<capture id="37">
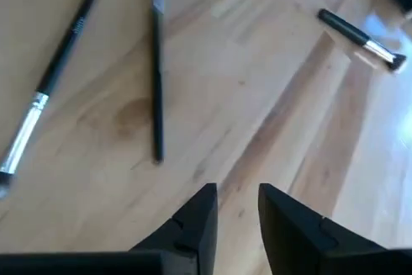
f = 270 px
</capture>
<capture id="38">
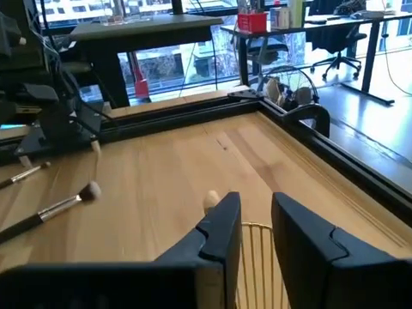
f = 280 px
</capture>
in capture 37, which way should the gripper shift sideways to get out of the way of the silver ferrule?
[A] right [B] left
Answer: A
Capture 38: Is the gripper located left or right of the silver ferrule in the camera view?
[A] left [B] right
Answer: B
